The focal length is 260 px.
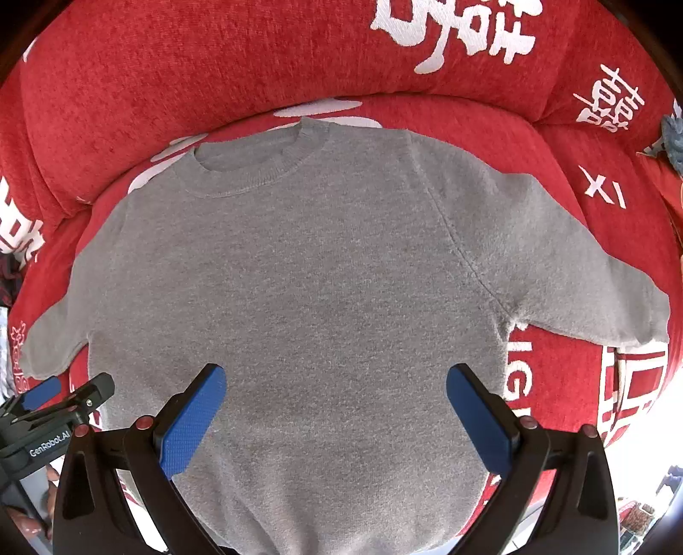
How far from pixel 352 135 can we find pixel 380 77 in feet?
0.28

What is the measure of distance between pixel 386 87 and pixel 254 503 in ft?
1.38

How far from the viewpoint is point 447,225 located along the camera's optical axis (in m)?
0.18

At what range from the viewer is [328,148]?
21.9cm

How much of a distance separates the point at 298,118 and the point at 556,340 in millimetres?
345

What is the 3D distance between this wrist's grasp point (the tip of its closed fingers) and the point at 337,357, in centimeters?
4.1

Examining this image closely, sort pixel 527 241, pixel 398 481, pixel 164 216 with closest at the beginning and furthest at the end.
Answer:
pixel 398 481 < pixel 527 241 < pixel 164 216

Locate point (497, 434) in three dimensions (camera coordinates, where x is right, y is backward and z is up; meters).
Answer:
(0.050, -0.060, -0.044)

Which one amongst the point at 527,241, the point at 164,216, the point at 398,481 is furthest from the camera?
the point at 164,216

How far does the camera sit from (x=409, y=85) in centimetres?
21.9

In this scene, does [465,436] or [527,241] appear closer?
[465,436]

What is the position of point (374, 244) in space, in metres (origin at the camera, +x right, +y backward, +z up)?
(0.028, -0.187, 0.033)

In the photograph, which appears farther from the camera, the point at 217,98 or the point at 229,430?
the point at 217,98

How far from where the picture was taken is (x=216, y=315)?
18.8 cm

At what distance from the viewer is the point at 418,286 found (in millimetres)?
174

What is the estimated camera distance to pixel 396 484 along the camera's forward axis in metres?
0.14

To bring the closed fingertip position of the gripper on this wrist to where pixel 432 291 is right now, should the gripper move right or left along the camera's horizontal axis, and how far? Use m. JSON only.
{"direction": "right", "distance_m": 0.065}

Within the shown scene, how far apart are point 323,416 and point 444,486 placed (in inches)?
4.20

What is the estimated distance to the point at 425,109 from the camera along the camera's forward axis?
0.792ft

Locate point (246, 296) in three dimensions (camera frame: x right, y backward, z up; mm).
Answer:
(-67, -188, -5)

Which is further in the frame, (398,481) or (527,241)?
(527,241)

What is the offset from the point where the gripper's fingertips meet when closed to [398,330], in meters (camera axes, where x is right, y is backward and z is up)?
(0.040, -0.040, 0.010)

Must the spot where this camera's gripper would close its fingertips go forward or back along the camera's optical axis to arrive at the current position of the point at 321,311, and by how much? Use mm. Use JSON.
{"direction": "forward", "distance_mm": 50}

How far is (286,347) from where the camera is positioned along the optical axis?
0.572ft

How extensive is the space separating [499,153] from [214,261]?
12.09 inches

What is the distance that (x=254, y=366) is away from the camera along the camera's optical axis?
0.17 m

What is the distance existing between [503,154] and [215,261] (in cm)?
31.2
